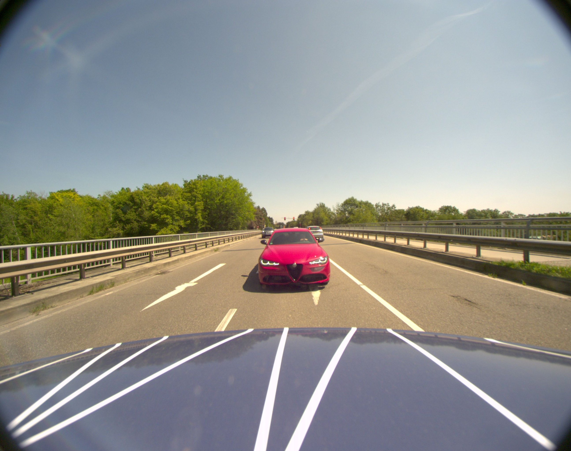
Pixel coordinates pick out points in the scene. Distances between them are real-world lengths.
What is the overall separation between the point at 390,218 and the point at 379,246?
1889 inches

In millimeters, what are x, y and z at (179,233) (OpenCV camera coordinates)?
(-21277, 1112, 39890)

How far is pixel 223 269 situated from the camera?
8110mm

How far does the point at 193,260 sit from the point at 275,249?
637 cm

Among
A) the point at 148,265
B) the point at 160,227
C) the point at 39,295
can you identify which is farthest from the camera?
the point at 160,227

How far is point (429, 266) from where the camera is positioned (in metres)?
7.35

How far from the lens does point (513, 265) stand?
20.1ft

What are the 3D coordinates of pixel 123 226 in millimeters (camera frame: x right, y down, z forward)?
(-28657, -213, 35229)

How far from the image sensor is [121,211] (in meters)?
36.6

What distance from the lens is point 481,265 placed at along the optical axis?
6222 millimetres

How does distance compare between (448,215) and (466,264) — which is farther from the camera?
(448,215)

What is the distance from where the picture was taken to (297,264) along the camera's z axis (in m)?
4.70

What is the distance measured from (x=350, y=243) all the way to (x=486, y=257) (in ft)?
31.5

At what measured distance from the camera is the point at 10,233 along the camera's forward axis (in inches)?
1454

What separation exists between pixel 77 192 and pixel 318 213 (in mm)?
73674

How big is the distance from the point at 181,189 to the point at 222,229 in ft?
45.6

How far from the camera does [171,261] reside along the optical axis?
29.5ft

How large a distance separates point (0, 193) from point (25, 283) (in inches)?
3052

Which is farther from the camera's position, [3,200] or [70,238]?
[3,200]

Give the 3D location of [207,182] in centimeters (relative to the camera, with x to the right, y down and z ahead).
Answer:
(-1703, -971, 4295)

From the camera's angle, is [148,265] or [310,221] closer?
[148,265]

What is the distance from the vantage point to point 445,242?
306 inches

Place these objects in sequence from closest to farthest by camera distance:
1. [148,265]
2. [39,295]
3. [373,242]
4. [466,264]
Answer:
[39,295] → [466,264] → [148,265] → [373,242]
